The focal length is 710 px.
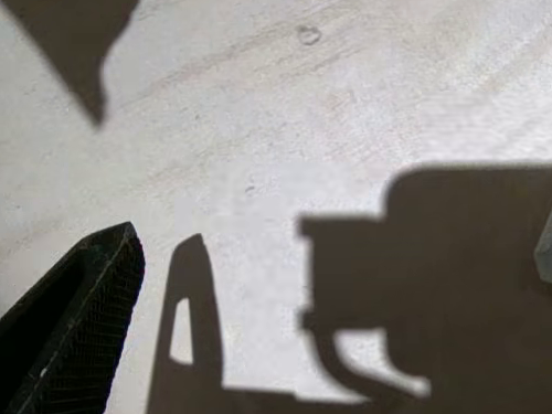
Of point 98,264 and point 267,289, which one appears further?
point 267,289

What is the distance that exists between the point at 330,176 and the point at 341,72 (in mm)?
23

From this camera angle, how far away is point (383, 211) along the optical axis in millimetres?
154

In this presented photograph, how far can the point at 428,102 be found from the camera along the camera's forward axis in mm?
153

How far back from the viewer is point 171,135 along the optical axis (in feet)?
0.544

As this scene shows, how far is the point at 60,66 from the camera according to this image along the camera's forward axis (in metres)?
0.173

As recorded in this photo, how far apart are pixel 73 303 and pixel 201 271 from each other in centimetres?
6.3

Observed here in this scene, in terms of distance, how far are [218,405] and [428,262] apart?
2.25 inches

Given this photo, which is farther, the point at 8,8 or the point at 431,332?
the point at 8,8

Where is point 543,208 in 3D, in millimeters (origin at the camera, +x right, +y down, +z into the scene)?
(57, 0, 146)

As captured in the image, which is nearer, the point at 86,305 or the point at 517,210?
the point at 86,305

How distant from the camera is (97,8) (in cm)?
17.2

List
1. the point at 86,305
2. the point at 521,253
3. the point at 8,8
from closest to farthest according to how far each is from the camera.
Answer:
the point at 86,305 → the point at 521,253 → the point at 8,8

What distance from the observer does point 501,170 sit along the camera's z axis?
0.488 ft

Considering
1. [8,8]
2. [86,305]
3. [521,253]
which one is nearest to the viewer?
[86,305]

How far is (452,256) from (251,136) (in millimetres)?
52

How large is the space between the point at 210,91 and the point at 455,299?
0.234ft

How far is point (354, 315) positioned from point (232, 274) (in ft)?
0.095

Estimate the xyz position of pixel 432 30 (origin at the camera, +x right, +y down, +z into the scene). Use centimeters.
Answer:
(3.4, -3.8, 15.4)

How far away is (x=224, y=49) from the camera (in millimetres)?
164

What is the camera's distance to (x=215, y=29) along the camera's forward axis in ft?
0.542

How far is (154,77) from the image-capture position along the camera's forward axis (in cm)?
16.8

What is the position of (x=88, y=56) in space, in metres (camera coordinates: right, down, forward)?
(-0.042, -0.034, 0.172)
